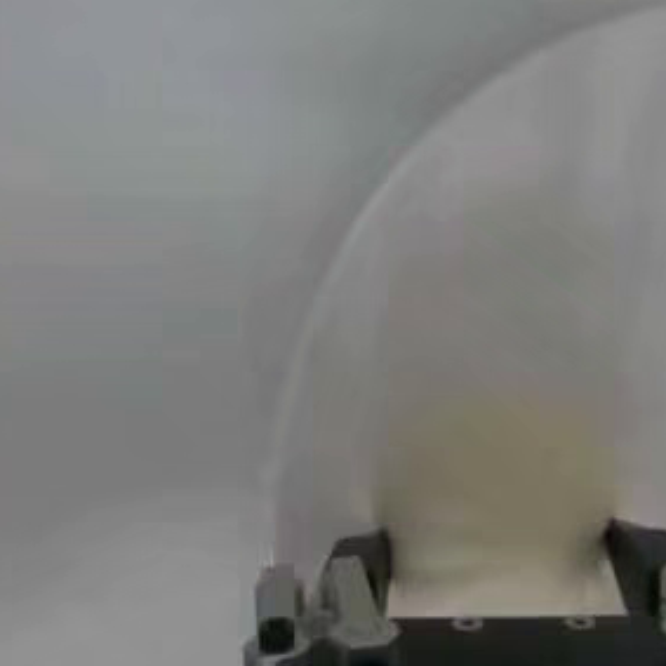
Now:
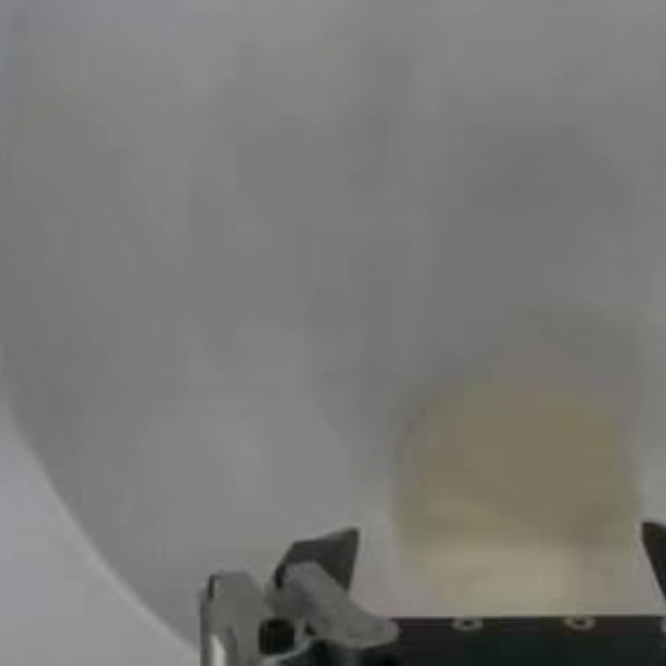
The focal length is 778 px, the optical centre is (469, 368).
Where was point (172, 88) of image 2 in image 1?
[423, 382]
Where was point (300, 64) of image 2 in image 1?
[530, 351]
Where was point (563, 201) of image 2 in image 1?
out of view
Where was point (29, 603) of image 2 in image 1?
out of view
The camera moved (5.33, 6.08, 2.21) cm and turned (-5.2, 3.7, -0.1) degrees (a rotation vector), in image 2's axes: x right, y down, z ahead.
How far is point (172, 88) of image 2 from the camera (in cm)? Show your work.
In image 1: (423, 382)
Lens distortion: small
With the camera's turn undone = (423, 382) rotated by (5.2, -3.7, 0.1) degrees = (372, 311)
Shift in y = 311 - 88 = 223 px
Pixels from centre = 311 - 368 = -57 px
Depth = (focal length × move down - pixels from centre × move ahead) / shift = (778 × 6.08 - (-57) × 2.21) / 223 = (4730.24 - (-125.97)) / 223 = 4856.21 / 223 = 21.8 cm
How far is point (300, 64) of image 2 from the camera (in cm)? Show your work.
In image 1: (530, 351)
Lens distortion: small
With the camera's turn undone = (530, 351) rotated by (5.2, -3.7, 0.1) degrees = (480, 280)
Shift in y = 280 - 64 = 216 px
Pixels from centre = 280 - 368 = -88 px
Depth = (focal length × move down - pixels from centre × move ahead) / shift = (778 × 6.08 - (-88) × 2.21) / 216 = (4730.24 - (-194.48)) / 216 = 4924.72 / 216 = 22.8 cm
